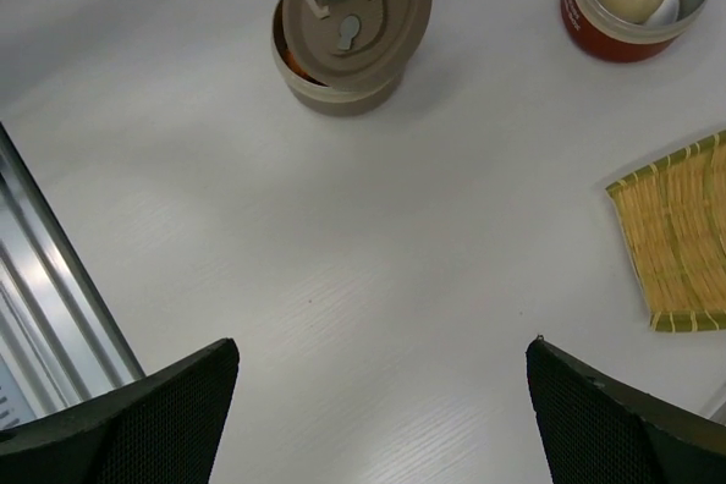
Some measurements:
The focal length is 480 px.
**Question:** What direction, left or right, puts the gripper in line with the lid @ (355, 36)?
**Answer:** Left.

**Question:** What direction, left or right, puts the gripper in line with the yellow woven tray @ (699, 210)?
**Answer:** Right.

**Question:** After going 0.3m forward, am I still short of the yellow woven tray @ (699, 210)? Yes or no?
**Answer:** No.

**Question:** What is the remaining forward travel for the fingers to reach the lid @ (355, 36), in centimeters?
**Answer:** 27.8cm.

